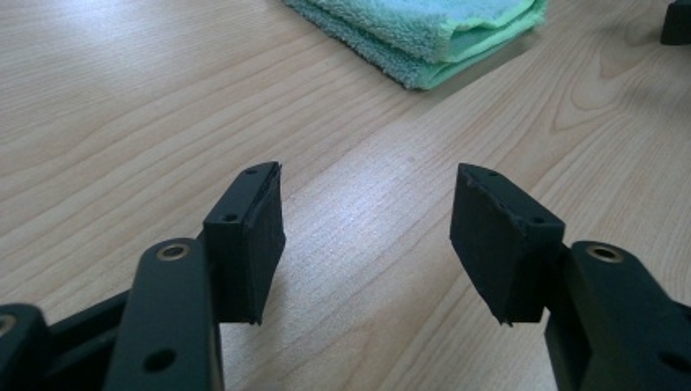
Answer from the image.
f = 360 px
How far away from the viewer does the towel located at (424, 28) sit? Use inches. 6.4 inches.
Pick the farther one: pixel (331, 377) or pixel (103, 48). Pixel (103, 48).
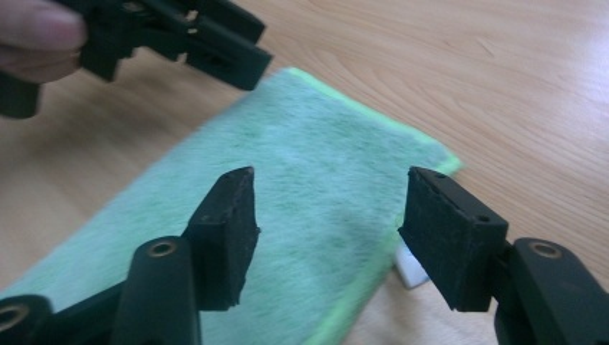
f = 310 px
How far away from the viewer does pixel (78, 154) sit? Use inches. 7.6 inches.
Pick the farther one: the towel located at (309, 151) or the small white tag located at (411, 272). The towel.
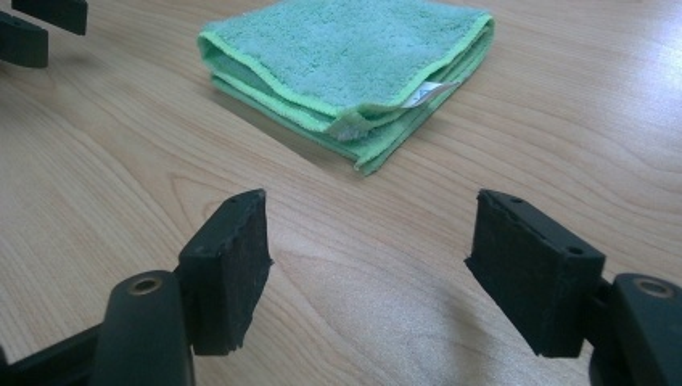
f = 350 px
How far away from the viewer does pixel (475, 346) sit? Use inches. 4.2 inches.
Pick the farther one: pixel (325, 168) or pixel (79, 61). Pixel (79, 61).
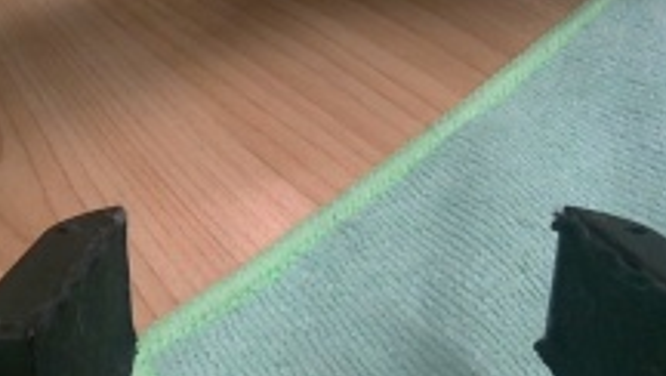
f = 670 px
How far away from the viewer does the cloth located at (584, 106) sit? Use inches. 7.2 inches.
Pick the farther one: pixel (50, 334) or pixel (149, 204). Pixel (149, 204).
